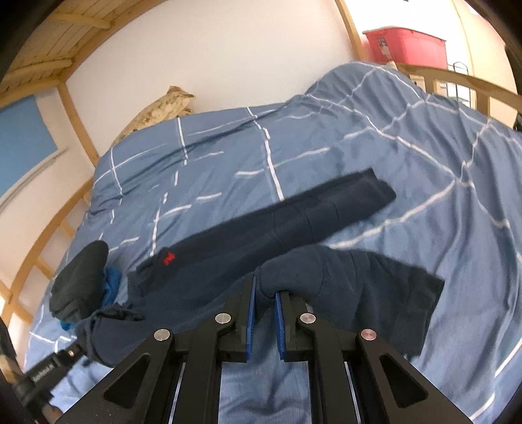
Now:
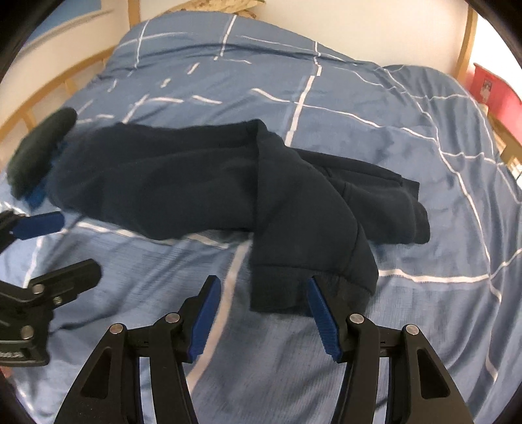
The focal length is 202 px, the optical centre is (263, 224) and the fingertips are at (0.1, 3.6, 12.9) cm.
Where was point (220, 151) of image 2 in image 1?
[255, 230]
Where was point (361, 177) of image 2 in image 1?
[335, 189]
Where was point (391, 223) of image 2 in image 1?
[367, 204]
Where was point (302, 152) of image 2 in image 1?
[293, 197]
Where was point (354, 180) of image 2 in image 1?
[333, 193]
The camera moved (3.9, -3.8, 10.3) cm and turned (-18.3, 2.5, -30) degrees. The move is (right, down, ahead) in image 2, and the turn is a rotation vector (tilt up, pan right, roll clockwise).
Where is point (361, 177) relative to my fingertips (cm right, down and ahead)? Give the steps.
Match in image 1: (335, 189)
Lens distortion: too large to triangulate
Depth by eye: about 20.0 cm
Right of the camera: about 10.8 cm
Down from the camera: about -5.2 cm
From the fingertips = (right, down, depth) - fingertips = (10.8, -5.2, 20.0) - (0.1, 3.6, 12.9) = (10.7, -8.8, 7.1) cm
Between the fingers? no
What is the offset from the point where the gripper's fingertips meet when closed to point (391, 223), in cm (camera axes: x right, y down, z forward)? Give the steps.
Match in image 1: (367, 204)
Lens distortion: too large to triangulate
Depth by eye: about 16.4 cm
Right of the camera: about 12.2 cm
Down from the camera: about -0.1 cm
From the fingertips = (right, down, depth) - fingertips = (12.2, -0.1, 16.4) - (0.1, 3.6, 12.9) = (12.1, -3.7, 3.5) cm
Between the fingers? no
